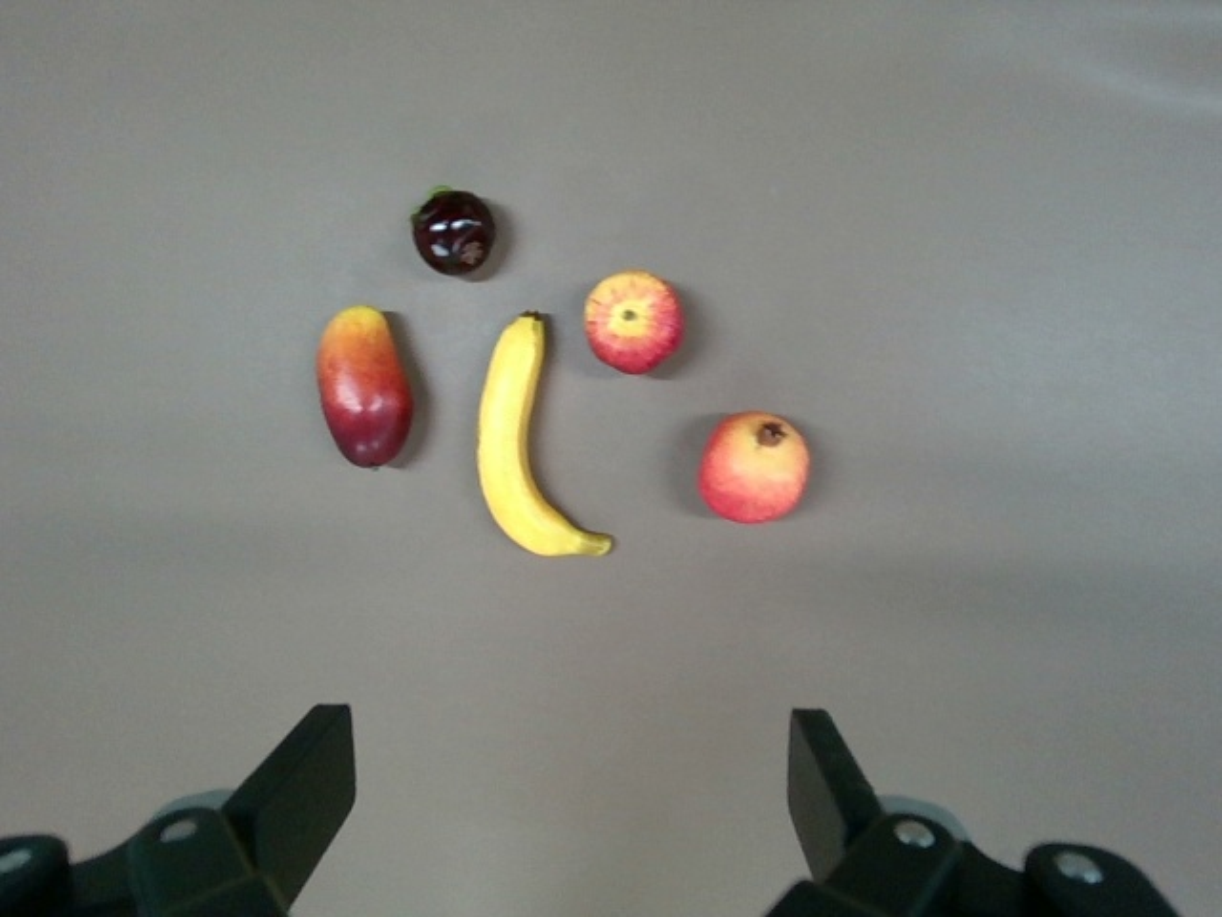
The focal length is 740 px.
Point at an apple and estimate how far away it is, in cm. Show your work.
Position in the image: (757, 459)
Edge pixels: (754, 411), (754, 522)
Size in pixels = 522 - 411 = 111 px
Physical size: about 7.6 cm
Depth = focal length * physical size / size in pixels = 740 * 7.6 / 111 = 50.7 cm
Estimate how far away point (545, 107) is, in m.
0.556
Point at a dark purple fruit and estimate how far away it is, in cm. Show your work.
Position in the image: (451, 228)
Edge pixels: (421, 204), (486, 258)
Size in pixels = sqrt((486 - 421)^2 + (258 - 204)^2) = 85 px
Physical size: about 5.9 cm
Depth = focal length * physical size / size in pixels = 740 * 5.9 / 85 = 51.4 cm
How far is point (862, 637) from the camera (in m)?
0.569
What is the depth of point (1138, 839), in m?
0.558
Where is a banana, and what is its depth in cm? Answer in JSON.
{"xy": [520, 507], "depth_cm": 55.6}
